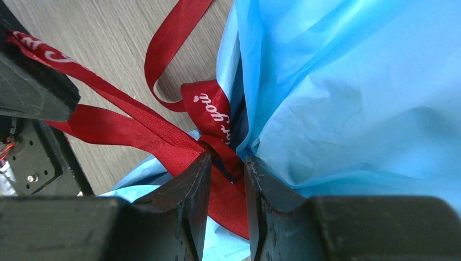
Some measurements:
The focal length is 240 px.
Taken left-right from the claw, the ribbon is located 52 millimeters left.
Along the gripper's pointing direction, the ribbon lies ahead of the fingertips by 12 millimeters.
